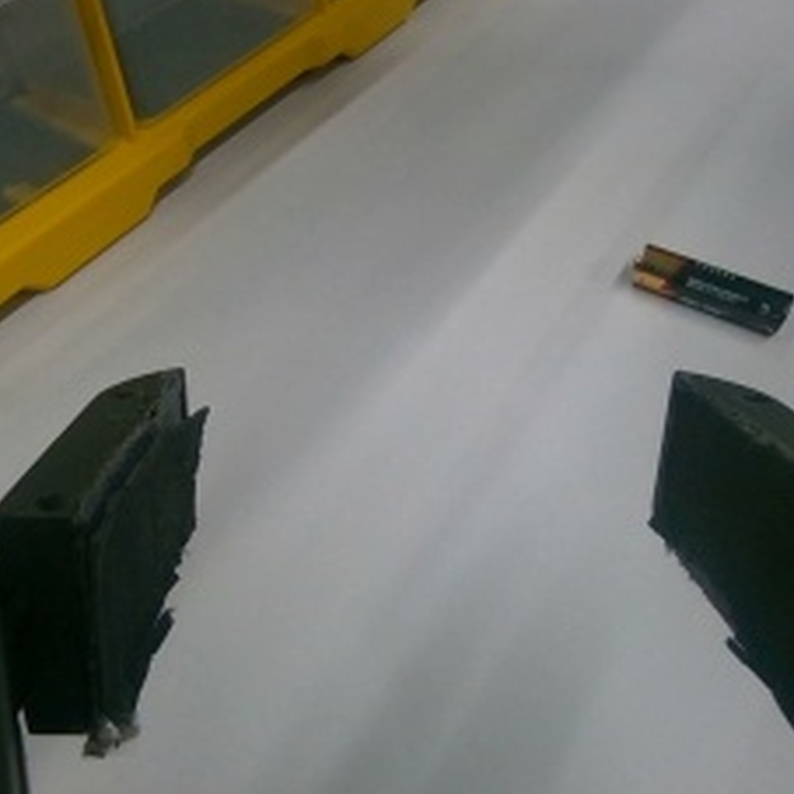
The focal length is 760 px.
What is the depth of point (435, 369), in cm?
24.6
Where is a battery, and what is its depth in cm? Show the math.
Position in the image: (708, 288)
Opposite edges: (634, 261), (785, 317)
Size in the image = sqrt((785 - 634)^2 + (317 - 261)^2) = 161 px
Physical size: about 5.0 cm
Depth = focal length * physical size / size in the image = 760 * 5.0 / 161 = 23.6 cm
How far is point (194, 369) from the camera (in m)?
0.249
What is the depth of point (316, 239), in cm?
28.7
